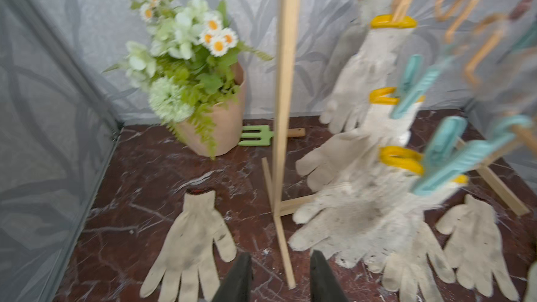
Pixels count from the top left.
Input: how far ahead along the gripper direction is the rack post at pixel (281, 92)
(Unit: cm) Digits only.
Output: 14.4
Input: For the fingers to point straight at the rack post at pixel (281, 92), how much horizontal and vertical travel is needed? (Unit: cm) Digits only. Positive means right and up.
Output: +0.2, +4.2
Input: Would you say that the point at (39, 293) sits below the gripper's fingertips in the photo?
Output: yes
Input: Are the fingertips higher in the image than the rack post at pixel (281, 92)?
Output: no
